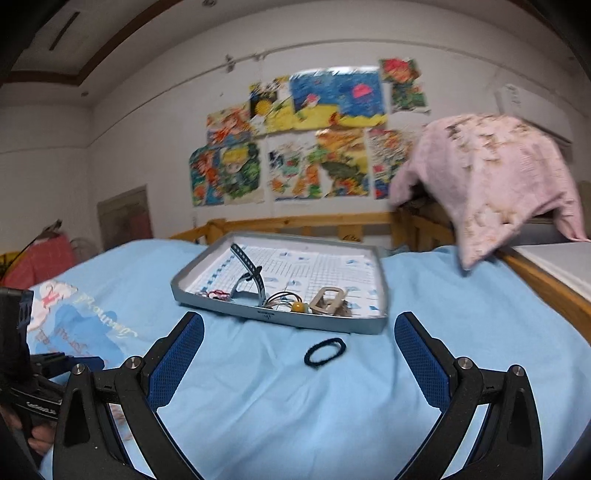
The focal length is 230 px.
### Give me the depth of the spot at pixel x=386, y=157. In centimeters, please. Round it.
around 104 cm

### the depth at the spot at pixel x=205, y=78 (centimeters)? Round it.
around 111 cm

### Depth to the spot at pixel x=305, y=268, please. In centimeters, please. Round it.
around 45 cm

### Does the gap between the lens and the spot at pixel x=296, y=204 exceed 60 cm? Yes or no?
yes

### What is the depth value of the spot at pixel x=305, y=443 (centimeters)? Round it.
around 13 cm

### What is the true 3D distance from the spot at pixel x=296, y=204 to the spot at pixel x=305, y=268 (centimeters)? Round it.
around 81 cm

